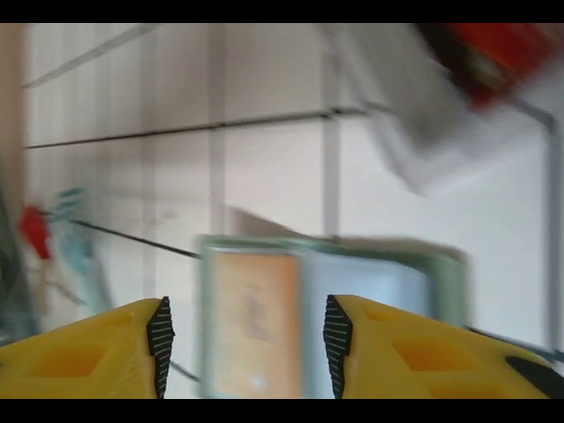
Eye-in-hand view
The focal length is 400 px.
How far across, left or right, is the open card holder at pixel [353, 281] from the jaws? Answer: Right by 5.8 cm.
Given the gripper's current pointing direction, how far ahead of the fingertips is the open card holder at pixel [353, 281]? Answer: 9.5 cm.
